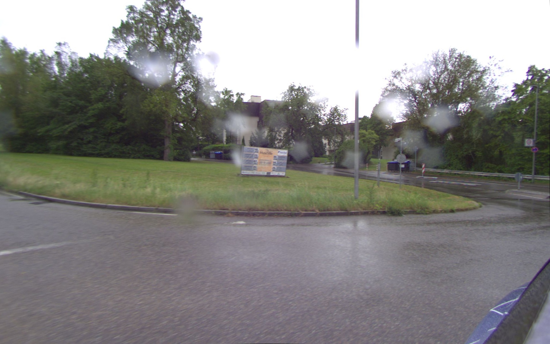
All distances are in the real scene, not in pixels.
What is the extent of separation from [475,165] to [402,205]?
2965 centimetres

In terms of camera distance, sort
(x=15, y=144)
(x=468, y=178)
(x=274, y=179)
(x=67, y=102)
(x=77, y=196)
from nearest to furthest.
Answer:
(x=77, y=196), (x=274, y=179), (x=468, y=178), (x=67, y=102), (x=15, y=144)

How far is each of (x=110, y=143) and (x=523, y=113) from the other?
47.8 meters

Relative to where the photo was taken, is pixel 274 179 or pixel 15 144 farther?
pixel 15 144

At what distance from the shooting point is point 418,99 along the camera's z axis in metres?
35.1

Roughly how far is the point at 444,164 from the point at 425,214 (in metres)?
28.7

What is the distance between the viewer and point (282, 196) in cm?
906

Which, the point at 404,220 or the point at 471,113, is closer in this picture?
the point at 404,220

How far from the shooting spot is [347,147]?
43.1 meters

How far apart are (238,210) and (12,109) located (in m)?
58.8

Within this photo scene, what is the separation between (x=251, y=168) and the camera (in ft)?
60.5

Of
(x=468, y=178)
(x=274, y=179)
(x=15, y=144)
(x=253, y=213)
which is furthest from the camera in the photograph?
(x=15, y=144)

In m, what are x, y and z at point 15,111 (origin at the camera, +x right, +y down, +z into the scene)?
(-41.99, -8.96, 46.64)

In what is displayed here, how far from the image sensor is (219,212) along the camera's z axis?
7769 millimetres

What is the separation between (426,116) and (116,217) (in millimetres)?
33912

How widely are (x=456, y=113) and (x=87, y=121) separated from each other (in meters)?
46.6

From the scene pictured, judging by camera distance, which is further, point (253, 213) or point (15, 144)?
point (15, 144)

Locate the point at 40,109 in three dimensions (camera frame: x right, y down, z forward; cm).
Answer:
(-3376, -832, 4162)

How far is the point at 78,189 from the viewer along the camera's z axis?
9.00 m

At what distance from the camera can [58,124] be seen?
39.2 metres

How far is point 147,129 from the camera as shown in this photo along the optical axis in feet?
143

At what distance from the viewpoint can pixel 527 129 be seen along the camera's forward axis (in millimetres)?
27007

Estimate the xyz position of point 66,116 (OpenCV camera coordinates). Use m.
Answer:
(-29.03, -7.07, 40.23)
